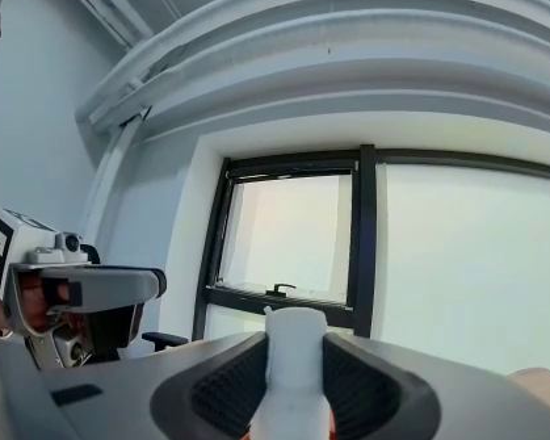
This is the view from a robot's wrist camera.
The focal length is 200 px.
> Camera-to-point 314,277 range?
Around 39.1 inches.
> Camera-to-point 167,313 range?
Around 35.2 inches.
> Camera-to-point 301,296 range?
Around 38.9 inches.
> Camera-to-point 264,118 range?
Around 38.6 inches.
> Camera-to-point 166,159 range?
Around 48.0 inches.
